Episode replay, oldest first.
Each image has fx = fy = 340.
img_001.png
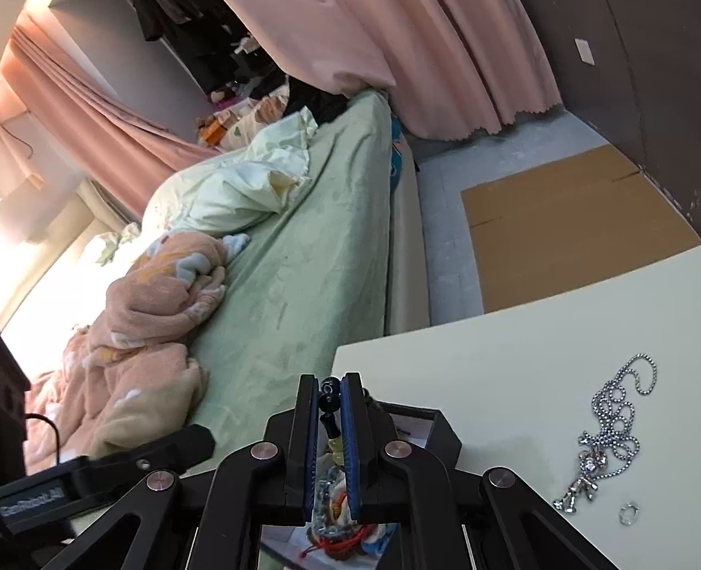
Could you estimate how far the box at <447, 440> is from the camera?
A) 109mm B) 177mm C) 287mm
B)
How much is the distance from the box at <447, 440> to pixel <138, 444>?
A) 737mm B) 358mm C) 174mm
B)
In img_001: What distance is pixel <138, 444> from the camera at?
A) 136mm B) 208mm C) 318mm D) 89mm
C)
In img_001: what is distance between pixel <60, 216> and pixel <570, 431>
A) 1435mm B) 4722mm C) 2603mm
C)
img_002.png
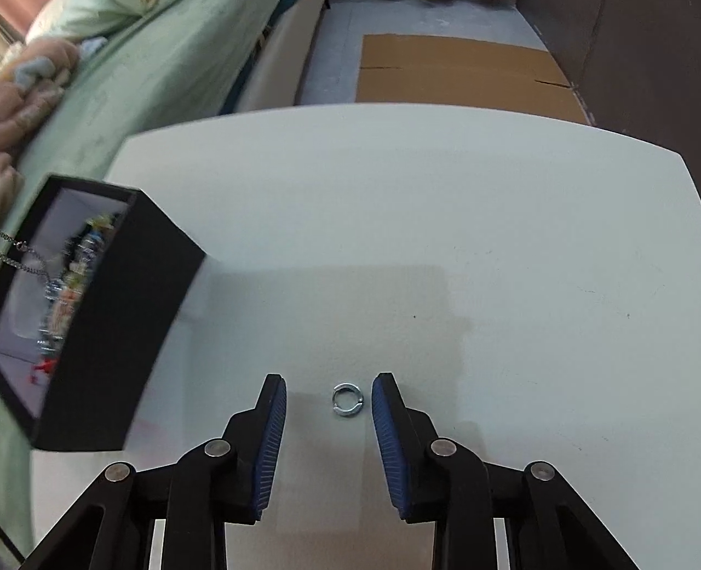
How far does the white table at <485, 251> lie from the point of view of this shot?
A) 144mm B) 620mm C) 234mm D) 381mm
A)
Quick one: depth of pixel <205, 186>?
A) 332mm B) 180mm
B)
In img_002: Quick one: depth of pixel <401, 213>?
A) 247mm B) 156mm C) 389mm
B)
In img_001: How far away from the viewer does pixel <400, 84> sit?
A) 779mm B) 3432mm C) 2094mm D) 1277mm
D)
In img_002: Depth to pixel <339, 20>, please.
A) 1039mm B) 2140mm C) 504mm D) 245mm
A)
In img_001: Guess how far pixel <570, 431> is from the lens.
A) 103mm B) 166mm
B)
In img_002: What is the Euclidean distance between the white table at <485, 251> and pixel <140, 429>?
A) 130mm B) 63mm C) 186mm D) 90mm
C)
